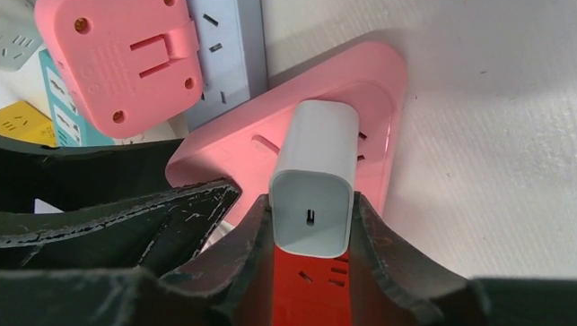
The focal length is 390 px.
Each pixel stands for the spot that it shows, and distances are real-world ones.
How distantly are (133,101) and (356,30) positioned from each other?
0.338 feet

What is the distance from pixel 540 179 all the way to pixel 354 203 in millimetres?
90

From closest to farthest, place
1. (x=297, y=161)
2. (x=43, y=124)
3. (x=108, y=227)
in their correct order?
1. (x=297, y=161)
2. (x=108, y=227)
3. (x=43, y=124)

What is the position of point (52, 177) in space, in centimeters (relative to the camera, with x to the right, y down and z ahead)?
(-12.9, 0.8, 22.0)

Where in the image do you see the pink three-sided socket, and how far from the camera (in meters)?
(376, 89), 0.153 meters

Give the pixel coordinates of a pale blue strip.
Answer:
[223,17]

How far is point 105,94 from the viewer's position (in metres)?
0.163

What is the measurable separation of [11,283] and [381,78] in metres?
0.140

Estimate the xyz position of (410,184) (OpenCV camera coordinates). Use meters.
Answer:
(0.064, 0.011, 0.203)

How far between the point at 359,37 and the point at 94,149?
0.164 meters

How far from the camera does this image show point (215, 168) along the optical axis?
0.207 m

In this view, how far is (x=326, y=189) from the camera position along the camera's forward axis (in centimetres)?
13.0

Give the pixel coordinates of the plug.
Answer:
(313, 178)

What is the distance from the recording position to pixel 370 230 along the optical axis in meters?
0.102

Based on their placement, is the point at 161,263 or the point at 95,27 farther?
the point at 161,263

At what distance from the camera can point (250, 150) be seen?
19.0cm

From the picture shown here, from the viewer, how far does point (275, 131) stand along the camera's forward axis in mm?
180

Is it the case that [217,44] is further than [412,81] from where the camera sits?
Yes

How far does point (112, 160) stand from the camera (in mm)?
233

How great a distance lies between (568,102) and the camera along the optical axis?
13.4cm
